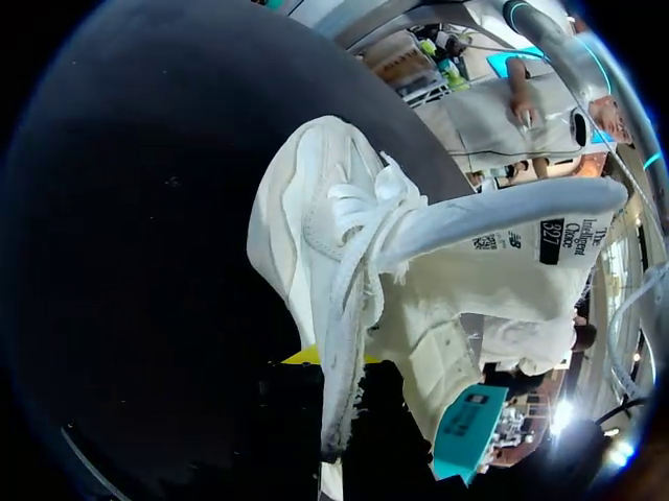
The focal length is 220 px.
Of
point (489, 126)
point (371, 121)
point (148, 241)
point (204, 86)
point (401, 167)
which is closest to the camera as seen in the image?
point (148, 241)

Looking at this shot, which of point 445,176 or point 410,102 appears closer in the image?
point 445,176

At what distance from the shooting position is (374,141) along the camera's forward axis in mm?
265

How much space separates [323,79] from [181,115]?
18.7 centimetres

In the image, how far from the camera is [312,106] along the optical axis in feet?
0.65

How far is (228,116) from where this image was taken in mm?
139

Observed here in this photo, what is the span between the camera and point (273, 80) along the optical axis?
168 millimetres

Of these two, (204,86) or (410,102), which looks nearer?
(204,86)

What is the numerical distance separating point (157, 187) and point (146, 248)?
41mm

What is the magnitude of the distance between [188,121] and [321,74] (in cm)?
19.0

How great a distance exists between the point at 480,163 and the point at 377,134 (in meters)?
0.72

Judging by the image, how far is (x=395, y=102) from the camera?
33.9 cm

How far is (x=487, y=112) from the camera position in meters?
0.54

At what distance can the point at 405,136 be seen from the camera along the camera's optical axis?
0.33 meters

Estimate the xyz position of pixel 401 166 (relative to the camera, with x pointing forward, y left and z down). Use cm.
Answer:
(30.4, -10.5, -13.5)

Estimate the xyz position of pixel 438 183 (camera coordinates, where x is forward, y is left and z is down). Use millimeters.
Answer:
(404, -220, -151)

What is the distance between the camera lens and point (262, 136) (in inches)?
6.31

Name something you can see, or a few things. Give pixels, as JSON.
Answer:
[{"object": "tongue", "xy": [491, 221]}]
